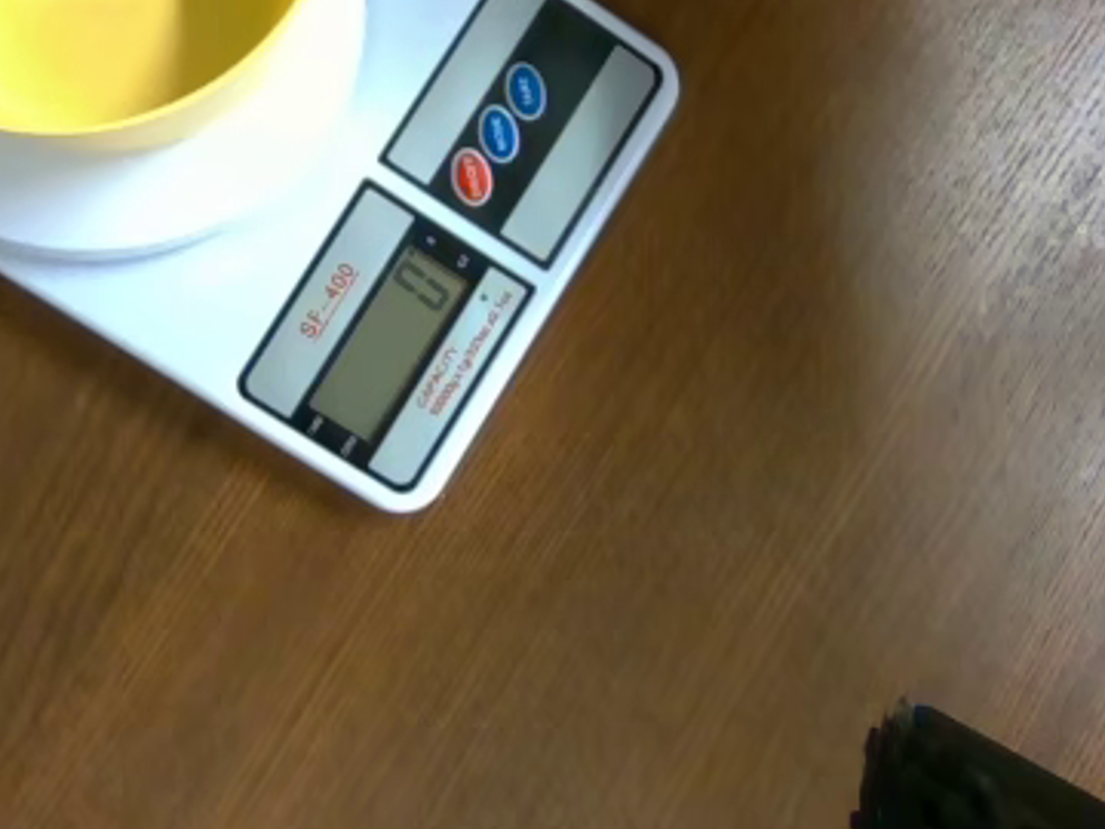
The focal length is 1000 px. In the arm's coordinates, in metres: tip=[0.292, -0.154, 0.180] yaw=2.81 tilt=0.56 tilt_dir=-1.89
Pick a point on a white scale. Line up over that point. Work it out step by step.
White scale: pixel (317, 256)
Going straight down, the gripper lands at: (421, 588)
Offset right in the picture ≈ -0.028 m
Offset up in the picture ≈ 0.091 m
Picture right, in the arm's axes = (cos(yaw), sin(yaw)) = (cos(2.81), sin(2.81)) = (-0.946, 0.326)
Picture up, in the arm's axes = (-sin(yaw), cos(yaw)) = (-0.326, -0.946)
Move = offset right * picture right + offset up * picture up = -0.028 * (-0.946, 0.326) + 0.091 * (-0.326, -0.946) = (-0.003, -0.095) m
Goal = tip + move = (0.292, -0.154) + (-0.003, -0.095) = (0.289, -0.249) m
Length of the move = sqrt((-0.003)^2 + (-0.095)^2) = 0.095 m
Lined up to begin with (within 0.02 m)? 0.095 >= 0.02, so no
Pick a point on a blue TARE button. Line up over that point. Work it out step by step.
Blue TARE button: pixel (523, 78)
Going straight down, the gripper lands at: (421, 588)
Offset right in the picture ≈ 0.027 m
Offset up in the picture ≈ 0.143 m
Picture right, in the arm's axes = (cos(yaw), sin(yaw)) = (cos(2.81), sin(2.81)) = (-0.946, 0.326)
Picture up, in the arm's axes = (-sin(yaw), cos(yaw)) = (-0.326, -0.946)
Move = offset right * picture right + offset up * picture up = 0.027 * (-0.946, 0.326) + 0.143 * (-0.326, -0.946) = (-0.072, -0.126) m
Goal = tip + move = (0.292, -0.154) + (-0.072, -0.126) = (0.220, -0.280) m
Length of the move = sqrt((-0.072)^2 + (-0.126)^2) = 0.145 m
Lined up to begin with (within 0.02 m)? 0.145 >= 0.02, so no
